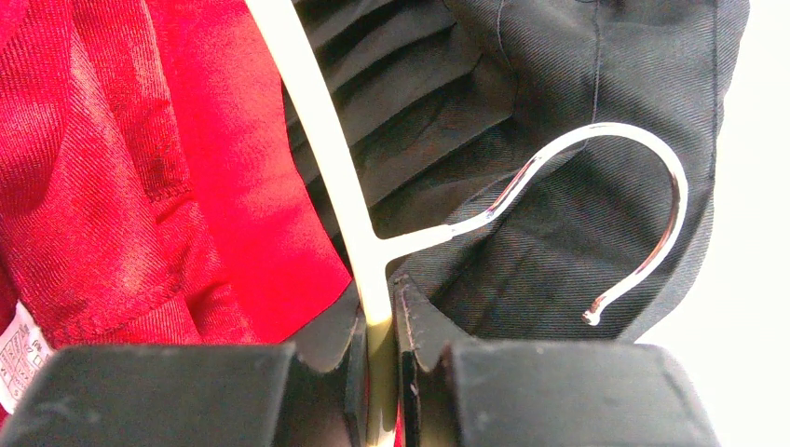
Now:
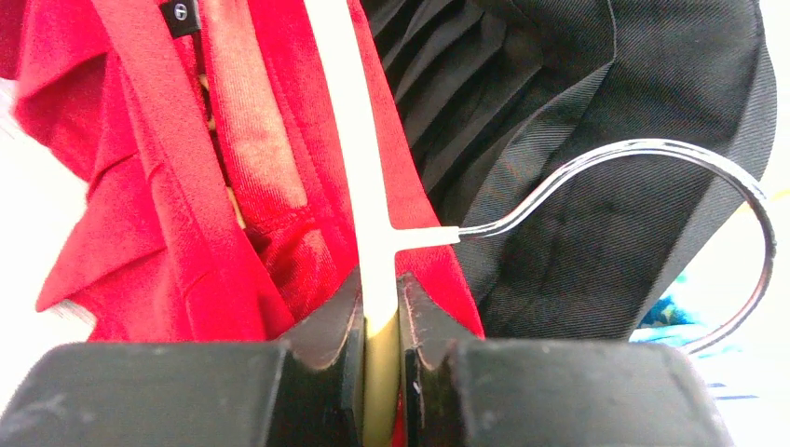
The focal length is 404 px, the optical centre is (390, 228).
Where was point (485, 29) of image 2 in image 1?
[456, 42]
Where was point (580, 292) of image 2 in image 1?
hidden
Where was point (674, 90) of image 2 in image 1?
[632, 199]
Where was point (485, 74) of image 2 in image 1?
[446, 93]
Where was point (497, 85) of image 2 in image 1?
[457, 111]
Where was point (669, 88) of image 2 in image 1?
[629, 196]
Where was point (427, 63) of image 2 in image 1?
[383, 53]
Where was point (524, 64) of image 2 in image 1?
[492, 104]
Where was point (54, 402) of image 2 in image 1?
on the gripper
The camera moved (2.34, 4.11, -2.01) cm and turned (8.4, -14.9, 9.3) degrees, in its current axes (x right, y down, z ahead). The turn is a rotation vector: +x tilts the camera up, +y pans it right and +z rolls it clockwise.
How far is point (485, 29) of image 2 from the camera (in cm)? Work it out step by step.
In image 1: (456, 42)
Lens distortion: small
Corrected for the turn = (456, 42) rotated by (-8.4, 14.9, -9.3) degrees = (536, 83)
Parallax in y = 83 - 29 = 54 px
Pixels from centre = 83 - 228 = -145 px
Depth = (focal length * move down - pixels from centre * move ahead) / parallax = (404 * 4.11 - (-145) * (-2.01)) / 54 = (1660.44 - 291.45) / 54 = 1368.99 / 54 = 25.4 cm
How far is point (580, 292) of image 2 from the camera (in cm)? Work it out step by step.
In image 1: hidden, so can't triangulate
Estimated depth ~ 15.6 cm
